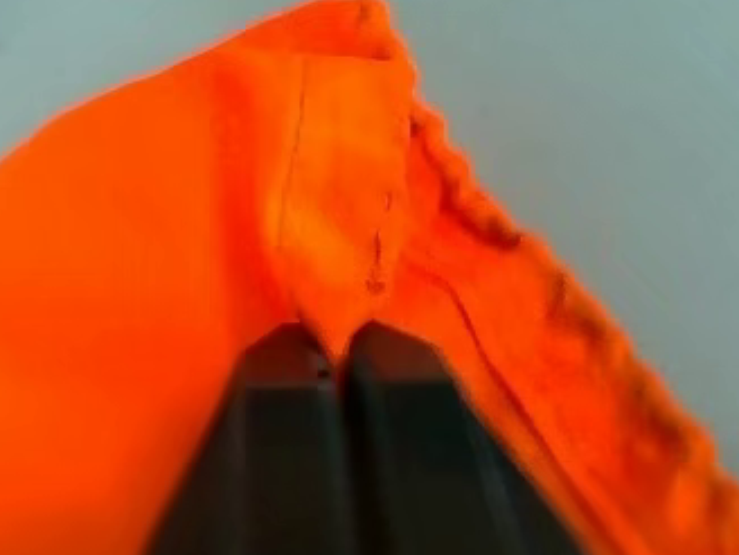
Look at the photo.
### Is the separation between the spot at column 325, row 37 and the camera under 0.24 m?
yes

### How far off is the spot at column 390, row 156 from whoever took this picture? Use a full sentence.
The depth of the spot at column 390, row 156 is 0.108 m.

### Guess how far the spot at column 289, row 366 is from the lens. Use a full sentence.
The distance from the camera to the spot at column 289, row 366 is 0.081 m.

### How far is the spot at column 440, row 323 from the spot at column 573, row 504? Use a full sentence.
A straight line from the spot at column 440, row 323 to the spot at column 573, row 504 would be 0.025 m long.

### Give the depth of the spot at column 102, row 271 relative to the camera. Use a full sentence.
In this image, the depth of the spot at column 102, row 271 is roughly 0.108 m.

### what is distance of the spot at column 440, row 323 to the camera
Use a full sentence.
In camera coordinates, the spot at column 440, row 323 has a depth of 0.103 m.

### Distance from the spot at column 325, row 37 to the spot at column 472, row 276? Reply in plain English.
Straight-line distance, the spot at column 472, row 276 to the spot at column 325, row 37: 0.039 m.

